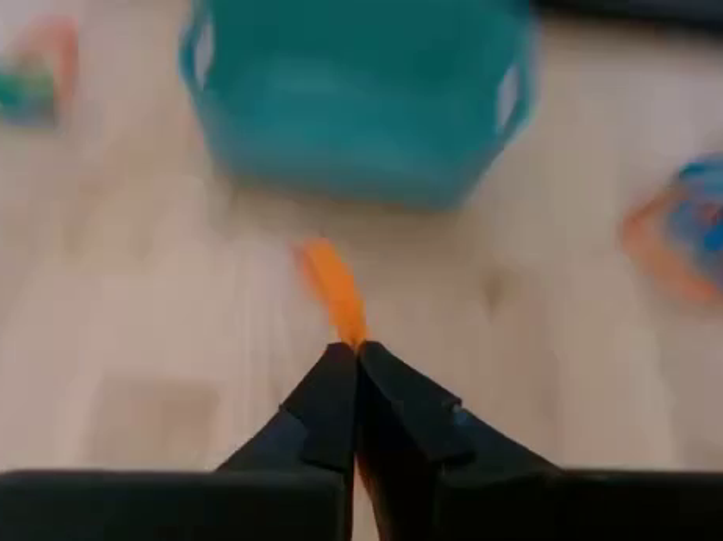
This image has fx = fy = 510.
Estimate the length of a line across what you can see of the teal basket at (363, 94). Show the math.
True size ~ 14.3 cm
Edges: (194, 103), (529, 103)
Size in pixels = 529 - 194 = 335 px
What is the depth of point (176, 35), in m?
0.320
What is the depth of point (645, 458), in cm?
19.9
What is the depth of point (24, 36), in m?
0.313
